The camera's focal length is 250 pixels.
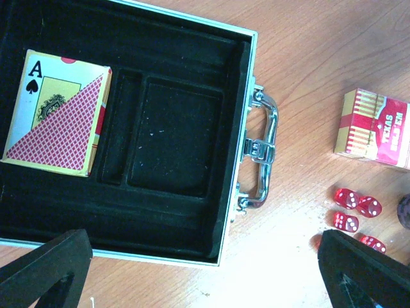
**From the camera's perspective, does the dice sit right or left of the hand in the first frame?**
Right.

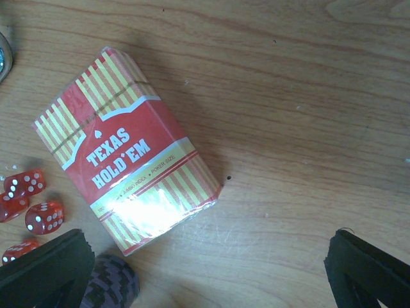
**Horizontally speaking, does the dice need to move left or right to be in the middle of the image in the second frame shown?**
Right.

